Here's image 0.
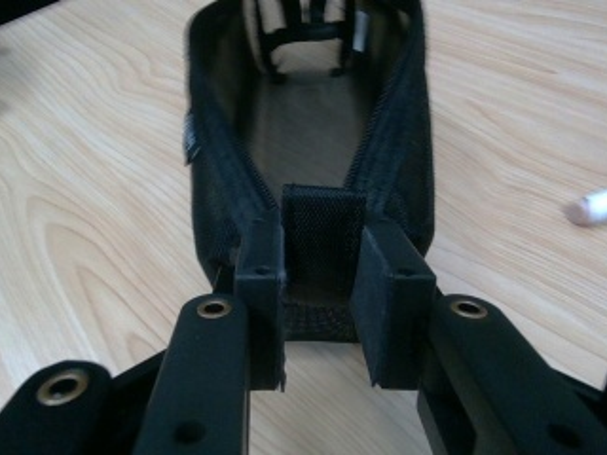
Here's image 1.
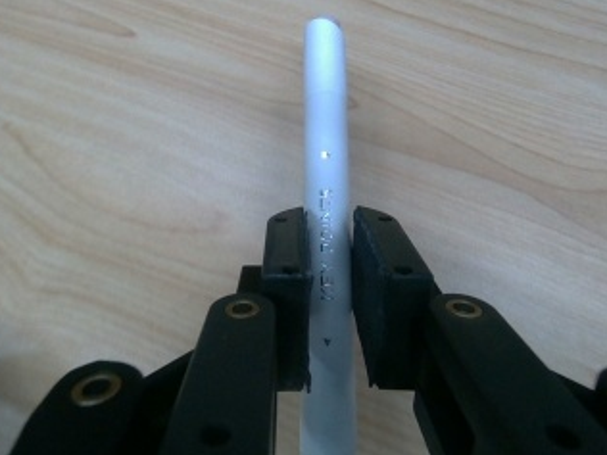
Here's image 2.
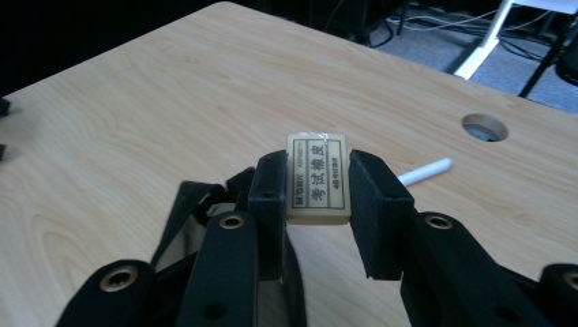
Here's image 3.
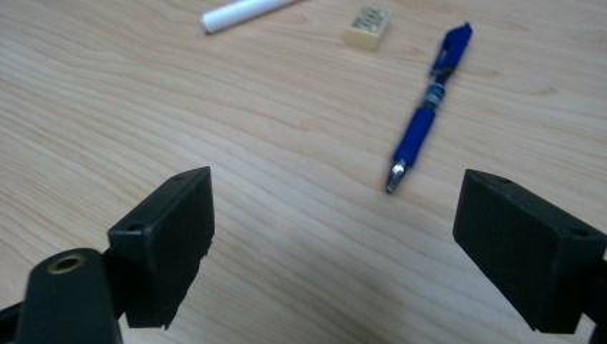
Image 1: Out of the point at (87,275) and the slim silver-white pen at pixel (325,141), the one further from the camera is the point at (87,275).
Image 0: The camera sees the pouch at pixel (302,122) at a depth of 9.5 inches.
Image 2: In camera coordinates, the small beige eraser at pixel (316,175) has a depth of 3.8 inches.
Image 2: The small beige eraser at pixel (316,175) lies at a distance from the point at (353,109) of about 11.7 inches.
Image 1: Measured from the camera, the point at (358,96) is 6.2 inches away.
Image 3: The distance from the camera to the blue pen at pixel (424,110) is 6.4 inches.
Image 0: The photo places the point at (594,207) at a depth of 7.3 inches.
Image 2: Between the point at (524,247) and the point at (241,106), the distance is 12.9 inches.
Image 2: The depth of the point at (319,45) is 19.1 inches.
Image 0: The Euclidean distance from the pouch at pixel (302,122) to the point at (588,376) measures 6.9 inches.
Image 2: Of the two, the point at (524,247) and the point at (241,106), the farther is the point at (241,106).
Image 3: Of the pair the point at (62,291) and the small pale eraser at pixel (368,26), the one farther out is the small pale eraser at pixel (368,26).
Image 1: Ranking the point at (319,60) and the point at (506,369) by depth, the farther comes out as the point at (319,60).
